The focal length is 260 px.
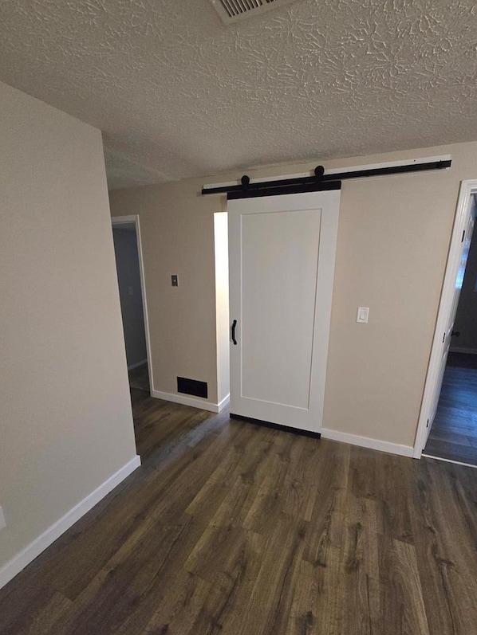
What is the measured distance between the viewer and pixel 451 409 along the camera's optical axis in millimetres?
2807

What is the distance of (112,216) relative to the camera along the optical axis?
114 inches

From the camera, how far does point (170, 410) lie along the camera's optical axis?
2859 mm

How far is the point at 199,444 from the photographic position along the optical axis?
2.30m

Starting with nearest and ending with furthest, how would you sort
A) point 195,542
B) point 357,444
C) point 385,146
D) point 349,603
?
point 349,603, point 195,542, point 385,146, point 357,444

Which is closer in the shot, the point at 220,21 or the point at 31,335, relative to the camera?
the point at 220,21

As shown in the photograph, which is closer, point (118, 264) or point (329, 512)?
point (329, 512)

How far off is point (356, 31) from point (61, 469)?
2.38m

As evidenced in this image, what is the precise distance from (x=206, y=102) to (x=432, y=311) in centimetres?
194

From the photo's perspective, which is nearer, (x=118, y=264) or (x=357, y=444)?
(x=357, y=444)

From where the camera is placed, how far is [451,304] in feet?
6.31

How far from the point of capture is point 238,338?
2500 mm

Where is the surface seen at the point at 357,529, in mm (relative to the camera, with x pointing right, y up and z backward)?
(711, -1265, -1515)

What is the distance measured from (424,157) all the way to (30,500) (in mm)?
3078

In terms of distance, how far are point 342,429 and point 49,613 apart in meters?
2.14

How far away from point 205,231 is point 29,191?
1.38 m

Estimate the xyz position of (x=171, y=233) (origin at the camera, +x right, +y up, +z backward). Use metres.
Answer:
(-0.65, 0.81, -2.61)

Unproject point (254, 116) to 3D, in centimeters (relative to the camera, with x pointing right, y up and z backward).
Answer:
(9, 106, -144)

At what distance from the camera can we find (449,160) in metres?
1.67

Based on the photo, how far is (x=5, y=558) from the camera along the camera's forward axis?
127 centimetres

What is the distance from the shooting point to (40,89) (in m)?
1.24

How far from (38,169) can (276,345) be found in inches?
76.6

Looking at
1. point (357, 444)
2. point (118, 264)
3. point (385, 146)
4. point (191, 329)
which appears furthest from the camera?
point (118, 264)
